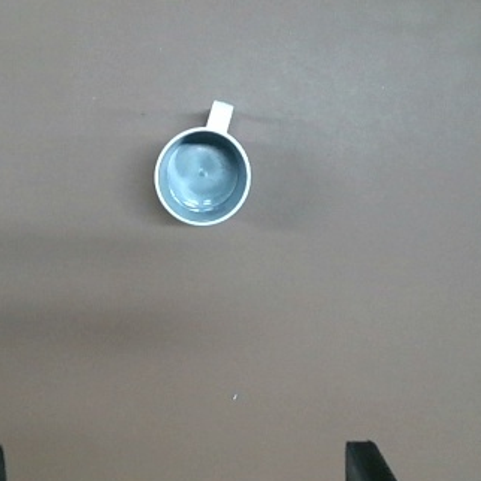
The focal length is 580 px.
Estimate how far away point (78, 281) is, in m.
0.61
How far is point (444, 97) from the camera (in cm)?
58.3
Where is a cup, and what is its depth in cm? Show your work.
Pixel: (203, 171)
Edges: (188, 130), (217, 223)
Size in the image = sqrt((217 - 188)**2 + (223 - 130)**2) = 97 px
Actual size ~ 8.8 cm
Depth = focal length * actual size / size in the image = 580 * 8.8 / 97 = 52.6 cm
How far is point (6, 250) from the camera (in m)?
0.60
